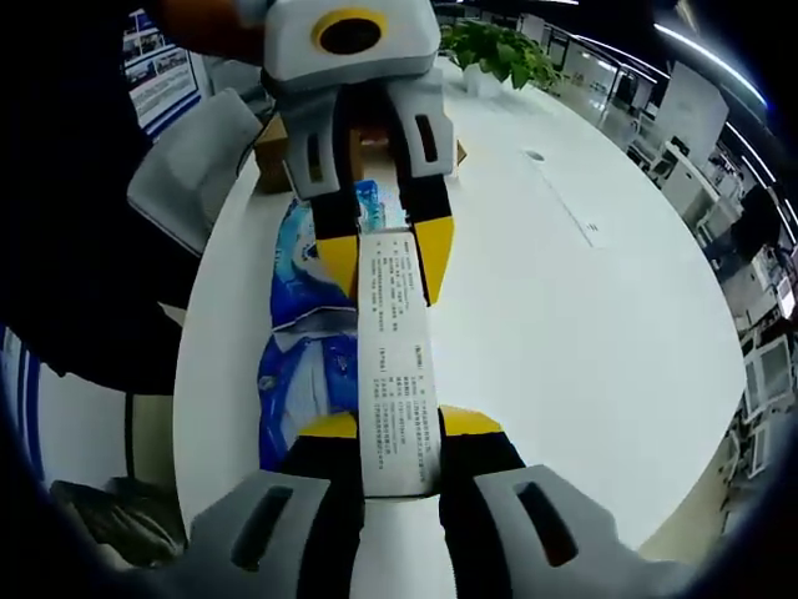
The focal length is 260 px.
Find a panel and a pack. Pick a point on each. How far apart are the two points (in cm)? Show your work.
Panel: pixel (397, 362), depth ≈ 9.5 cm
Pack: pixel (306, 350), depth ≈ 18.0 cm
Gap across the image ≈ 6.9 cm
Depth gap = 18.0 − 9.5 = 8.5 cm
Total distance = √(gap across the image² + depth gap²) = √(6.9² + 8.5²) = 10.9 cm
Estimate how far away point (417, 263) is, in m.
0.12
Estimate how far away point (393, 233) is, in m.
0.13
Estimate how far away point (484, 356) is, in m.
0.23
